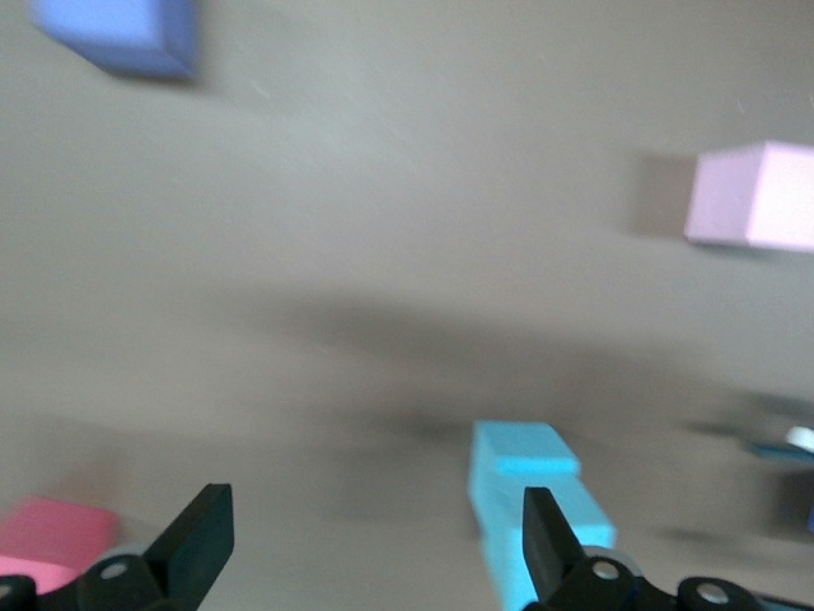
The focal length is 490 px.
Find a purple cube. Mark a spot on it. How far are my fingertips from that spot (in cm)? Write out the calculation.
Where the fingertips would meet: at (380, 497), depth ≈ 16.4 cm
Purple cube: at (753, 194), depth ≈ 29.8 cm
Forward = object depth - fingertip depth = 29.8 - 16.4 = 13.4 cm
Right of the fingertips ≈ 21.9 cm
Down from the fingertips ≈ -13.4 cm
Distance = √(forward² + right² + down²) = √(13.4² + 21.9² + (-13.4)²) = 29.0 cm
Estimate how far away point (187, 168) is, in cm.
33.0
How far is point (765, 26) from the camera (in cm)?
34.3
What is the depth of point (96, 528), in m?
0.351
